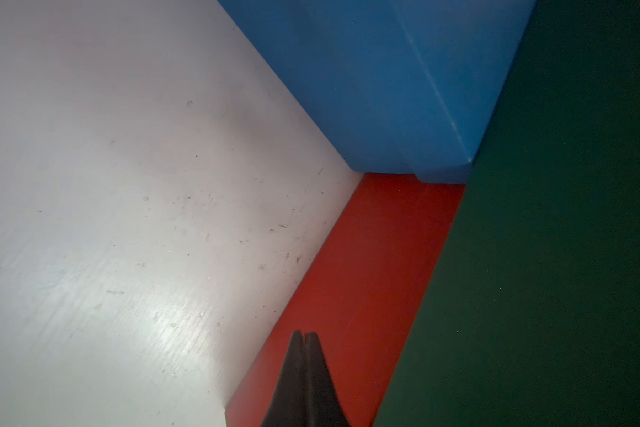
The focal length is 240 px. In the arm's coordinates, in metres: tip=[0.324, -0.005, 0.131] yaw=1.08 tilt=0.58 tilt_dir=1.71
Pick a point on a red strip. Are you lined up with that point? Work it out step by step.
Red strip: pixel (357, 297)
Spot straight below the gripper: (234, 256)
Gap right in the picture ~ 0.068 m
Gap up in the picture ~ -0.017 m
Picture right, in the arm's axes = (cos(yaw), sin(yaw)) = (cos(1.08), sin(1.08)) = (0.471, 0.882)
Picture up, in the arm's axes = (-sin(yaw), cos(yaw)) = (-0.882, 0.471)
Move = gap right * picture right + gap up * picture up = 0.068 * (0.471, 0.882) + (-0.017) * (-0.882, 0.471) = (0.047, 0.052) m
Target = tip + move = (0.324, -0.005) + (0.047, 0.052) = (0.371, 0.047) m
Distance to move = sqrt(0.047**2 + 0.052**2) = 0.070 m
Lined up (within 0.02 m)? 0.070 >= 0.02, so no
